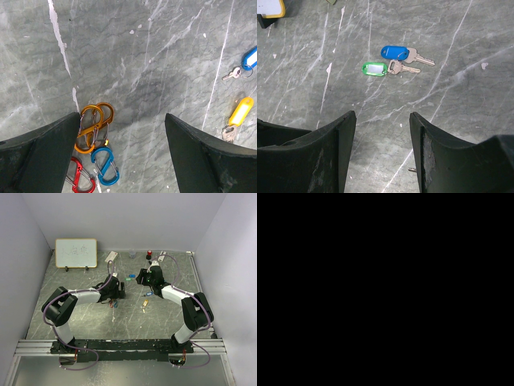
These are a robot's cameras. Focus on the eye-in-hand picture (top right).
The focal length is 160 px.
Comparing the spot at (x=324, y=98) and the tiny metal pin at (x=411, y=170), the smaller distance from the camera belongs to the tiny metal pin at (x=411, y=170).
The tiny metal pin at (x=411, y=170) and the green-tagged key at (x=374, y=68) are 6.6 inches apart.
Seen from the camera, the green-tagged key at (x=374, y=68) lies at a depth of 10.5 inches.
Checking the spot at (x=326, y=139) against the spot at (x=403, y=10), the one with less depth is the spot at (x=326, y=139).
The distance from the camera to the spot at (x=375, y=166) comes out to 9.7 inches.
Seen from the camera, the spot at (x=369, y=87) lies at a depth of 10.6 inches.
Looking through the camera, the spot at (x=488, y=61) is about 8.2 inches away.
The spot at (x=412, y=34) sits 9.9 inches from the camera.
